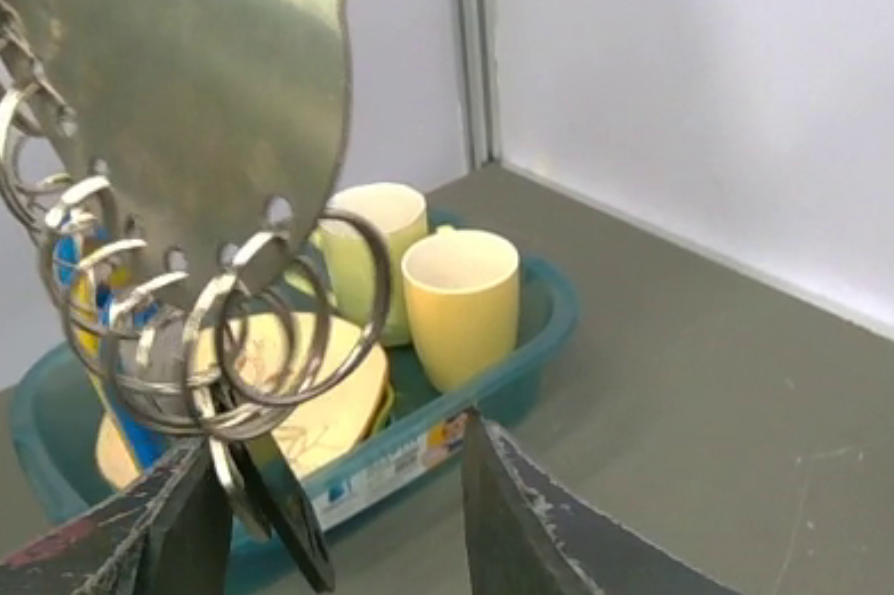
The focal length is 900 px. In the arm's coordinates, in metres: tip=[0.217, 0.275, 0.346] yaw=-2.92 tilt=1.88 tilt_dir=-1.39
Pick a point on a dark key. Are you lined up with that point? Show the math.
Dark key: pixel (286, 514)
Spot straight below the gripper: below the picture
Offset right in the picture ≈ -0.010 m
Offset up in the picture ≈ -0.015 m (as if seen from straight overhead; perspective puts the point's pixel above the landing spot)
Picture right, in the arm's axes = (cos(yaw), sin(yaw)) = (cos(-2.92), sin(-2.92)) = (-0.976, -0.220)
Picture up, in the arm's axes = (-sin(yaw), cos(yaw)) = (0.220, -0.976)
Move = offset right * picture right + offset up * picture up = -0.010 * (-0.976, -0.220) + (-0.015) * (0.220, -0.976) = (0.006, 0.017) m
Goal = tip + move = (0.217, 0.275) + (0.006, 0.017) = (0.223, 0.292) m
Length of the move = sqrt(0.006^2 + 0.017^2) = 0.018 m
Lined up (within 0.02 m)? 0.018 < 0.02, so yes
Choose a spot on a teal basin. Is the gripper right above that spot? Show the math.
Teal basin: pixel (527, 349)
Spot straight below the gripper: below the picture
Offset right in the picture ≈ 0.081 m
Offset up in the picture ≈ 0.350 m
Picture right, in the arm's axes = (cos(yaw), sin(yaw)) = (cos(-2.92), sin(-2.92)) = (-0.976, -0.220)
Picture up, in the arm's axes = (-sin(yaw), cos(yaw)) = (0.220, -0.976)
Move = offset right * picture right + offset up * picture up = 0.081 * (-0.976, -0.220) + 0.350 * (0.220, -0.976) = (-0.002, -0.359) m
Goal = tip + move = (0.217, 0.275) + (-0.002, -0.359) = (0.215, -0.084) m
Length of the move = sqrt((-0.002)^2 + (-0.359)^2) = 0.359 m
Lined up (within 0.02 m)? 0.359 >= 0.02, so no
